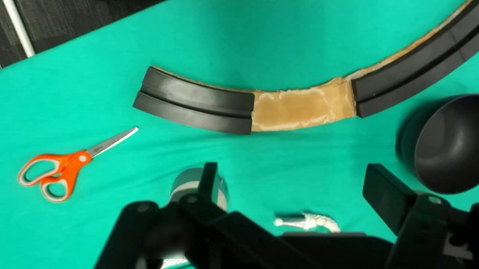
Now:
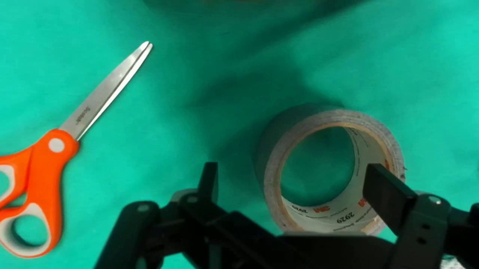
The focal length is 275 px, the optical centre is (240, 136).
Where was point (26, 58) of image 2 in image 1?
[80, 119]
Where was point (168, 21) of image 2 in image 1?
[148, 122]
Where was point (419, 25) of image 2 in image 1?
[255, 150]
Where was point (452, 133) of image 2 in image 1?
[263, 195]
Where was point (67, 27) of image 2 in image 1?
[103, 112]
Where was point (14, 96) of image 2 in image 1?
[69, 132]
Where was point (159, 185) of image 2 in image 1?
[124, 184]
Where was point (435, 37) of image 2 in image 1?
[261, 156]
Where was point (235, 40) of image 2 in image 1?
[175, 136]
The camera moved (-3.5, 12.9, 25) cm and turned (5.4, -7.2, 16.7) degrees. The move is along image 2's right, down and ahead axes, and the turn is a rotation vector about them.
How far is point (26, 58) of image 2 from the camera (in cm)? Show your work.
In image 1: (80, 119)
Lens distortion: small
Corrected for the turn = (80, 119) rotated by (-5.4, 7.2, -16.7) degrees = (127, 184)
Parallax in y = 184 - 58 = 126 px
Pixels from centre = 184 - 136 = 48 px
Depth = (focal length × move down - pixels from centre × move ahead) / parallax = (275 × 12.9 - 48 × 25) / 126 = (3547.5 - 1200) / 126 = 2347.5 / 126 = 18.6 cm
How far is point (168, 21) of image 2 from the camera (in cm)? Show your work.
In image 1: (148, 122)
Lens distortion: small
Corrected for the turn = (148, 122) rotated by (-5.4, 7.2, -16.7) degrees = (188, 169)
Parallax in y = 169 - 21 = 148 px
Pixels from centre = 169 - 136 = 33 px
Depth = (focal length × move down - pixels from centre × move ahead) / parallax = (275 × 12.9 - 33 × 25) / 148 = (3547.5 - 825) / 148 = 2722.5 / 148 = 18.4 cm
